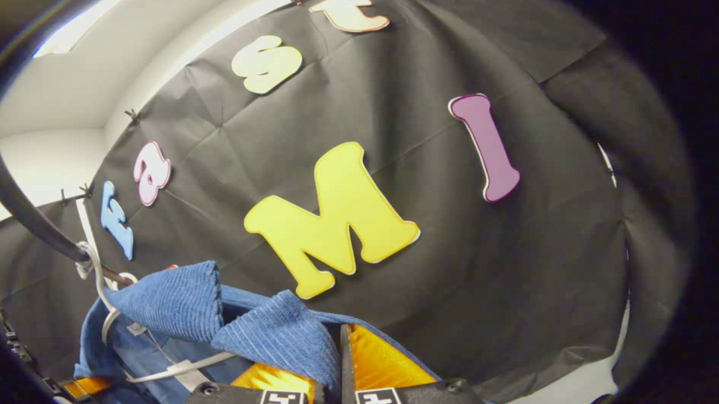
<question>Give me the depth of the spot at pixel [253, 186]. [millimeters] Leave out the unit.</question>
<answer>598</answer>
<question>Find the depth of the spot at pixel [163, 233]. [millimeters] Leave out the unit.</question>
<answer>600</answer>
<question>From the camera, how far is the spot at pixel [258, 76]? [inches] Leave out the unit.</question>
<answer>24.6</answer>
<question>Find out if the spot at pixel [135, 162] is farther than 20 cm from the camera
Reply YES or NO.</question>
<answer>YES.</answer>
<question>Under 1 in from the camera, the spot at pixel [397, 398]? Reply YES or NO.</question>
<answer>NO.</answer>
